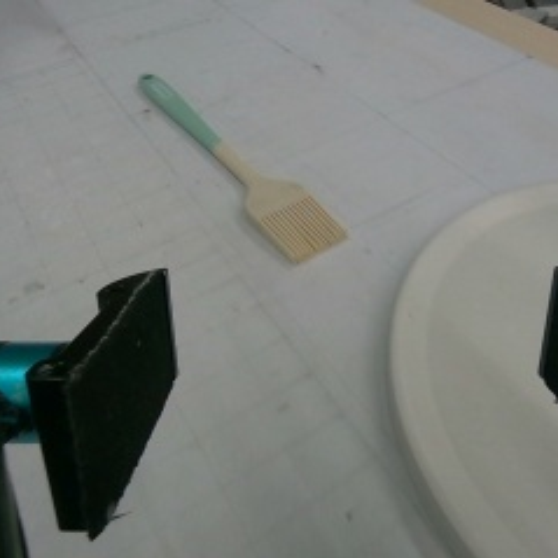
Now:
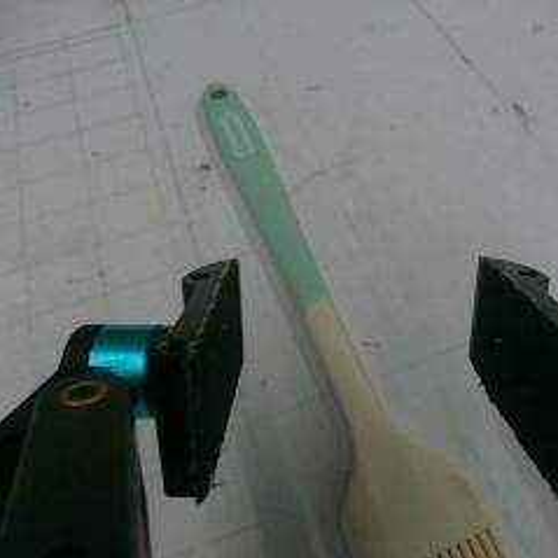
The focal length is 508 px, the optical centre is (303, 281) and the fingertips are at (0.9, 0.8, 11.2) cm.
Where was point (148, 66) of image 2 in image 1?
[99, 74]
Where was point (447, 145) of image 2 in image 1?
[280, 85]
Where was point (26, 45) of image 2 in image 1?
[15, 74]
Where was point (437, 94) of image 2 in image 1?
[273, 65]
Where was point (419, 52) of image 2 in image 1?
[260, 50]
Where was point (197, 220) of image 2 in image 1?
[149, 133]
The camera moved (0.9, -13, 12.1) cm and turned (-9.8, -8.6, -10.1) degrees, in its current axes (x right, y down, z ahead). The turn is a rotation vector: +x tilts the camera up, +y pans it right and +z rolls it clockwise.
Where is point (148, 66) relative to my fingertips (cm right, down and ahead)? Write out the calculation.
Match in image 1: (99, 74)
Lens distortion: small
With the camera's turn undone = (99, 74) rotated by (9.8, 8.6, 10.1) degrees = (217, -52)
Parallax in y = -52 - 66 = -118 px
Pixels from centre = -52 - 281 = -333 px
Depth = (focal length · move down - pixels from centre · move ahead) / parallax = (508 · (-13) - (-333) · 12.1) / (-118) = (-6604 - (-4029.3)) / (-118) = -2574.7 / (-118) = 21.8 cm
Right of the camera = (x - centre x) · depth / focal length = (148 - 303) · 21.8 / 508 = -6.7 cm
Down from the camera = (y - centre y) · depth / focal length = (66 - 281) · 21.8 / 508 = -9.2 cm
Offset = (right, down, depth) - fingertips = (-6.7, -9.2, 21.8) - (0.9, 0.8, 11.2) = (-7.6, -10.0, 10.6) cm
If I closed now, would that point be between the fingertips? no
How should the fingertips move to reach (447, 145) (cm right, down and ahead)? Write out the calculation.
Match in image 1: (280, 85)
Lens distortion: small
With the camera's turn undone = (280, 85) rotated by (9.8, 8.6, 10.1) degrees = (404, -19)
Parallax in y = -19 - 145 = -164 px
Pixels from centre = -19 - 281 = -300 px
Depth = (focal length · move down - pixels from centre · move ahead) / parallax = (508 · (-13) - (-300) · 12.1) / (-164) = (-6604 - (-3630)) / (-164) = -2974 / (-164) = 18.1 cm
Right of the camera = (x - centre x) · depth / focal length = (447 - 303) · 18.1 / 508 = 5.1 cm
Down from the camera = (y - centre y) · depth / focal length = (145 - 281) · 18.1 / 508 = -4.8 cm
Offset = (right, down, depth) - fingertips = (5.1, -4.8, 18.1) - (0.9, 0.8, 11.2) = (4.2, -5.6, 6.9) cm
If I closed now, would that point be between the fingertips? no
